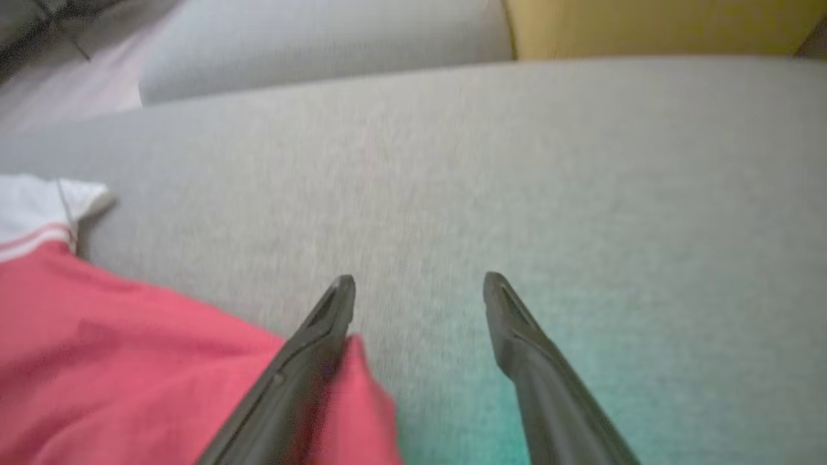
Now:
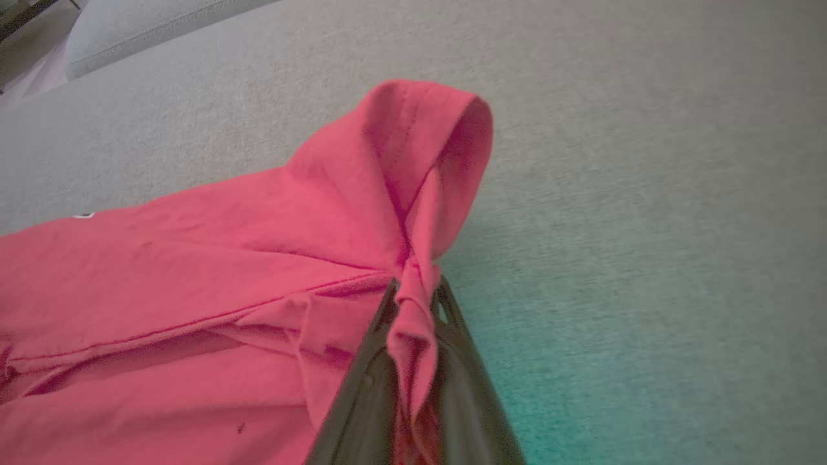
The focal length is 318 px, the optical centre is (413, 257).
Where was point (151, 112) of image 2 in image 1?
[200, 225]
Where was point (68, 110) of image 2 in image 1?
[113, 171]
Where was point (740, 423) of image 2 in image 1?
out of view
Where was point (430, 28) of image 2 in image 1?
[577, 208]
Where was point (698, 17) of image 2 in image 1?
out of view
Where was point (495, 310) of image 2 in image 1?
out of view
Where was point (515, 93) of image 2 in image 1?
[705, 381]
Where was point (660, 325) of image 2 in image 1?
out of view
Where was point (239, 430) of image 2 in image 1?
out of view
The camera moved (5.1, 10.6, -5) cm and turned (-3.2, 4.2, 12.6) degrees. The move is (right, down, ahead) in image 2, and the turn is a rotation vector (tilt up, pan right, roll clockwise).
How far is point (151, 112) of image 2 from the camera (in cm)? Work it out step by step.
Match in image 1: (200, 225)
Lens distortion: too large to triangulate
Estimated depth ≈ 22.4 cm
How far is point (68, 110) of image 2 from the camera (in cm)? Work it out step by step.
Match in image 1: (113, 171)
Lens distortion: too large to triangulate
Estimated depth ≈ 26.3 cm
